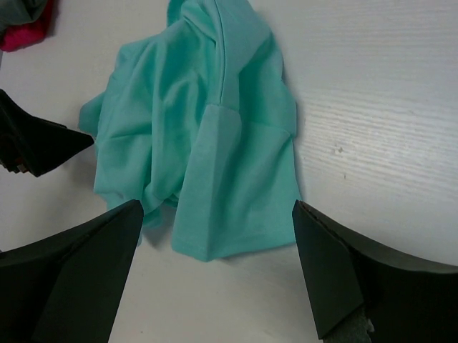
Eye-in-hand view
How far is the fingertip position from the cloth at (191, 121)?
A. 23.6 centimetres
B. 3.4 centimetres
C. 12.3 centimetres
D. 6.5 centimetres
C
